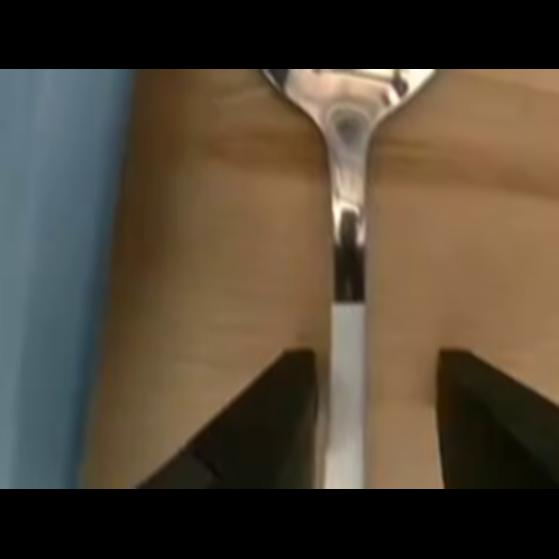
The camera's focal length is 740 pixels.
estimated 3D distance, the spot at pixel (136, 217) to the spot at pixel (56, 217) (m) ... 0.011
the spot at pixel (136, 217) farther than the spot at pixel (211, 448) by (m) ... 0.036
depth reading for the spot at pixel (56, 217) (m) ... 0.108
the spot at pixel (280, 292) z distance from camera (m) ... 0.111
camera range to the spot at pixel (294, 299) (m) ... 0.111
